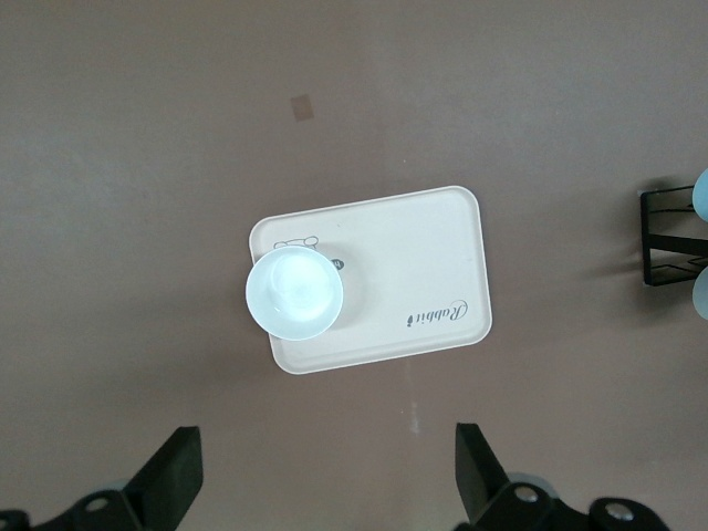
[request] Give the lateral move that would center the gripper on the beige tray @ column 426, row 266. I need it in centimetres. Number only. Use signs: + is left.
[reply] -10.3
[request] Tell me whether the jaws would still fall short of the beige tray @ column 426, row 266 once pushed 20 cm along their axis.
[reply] yep
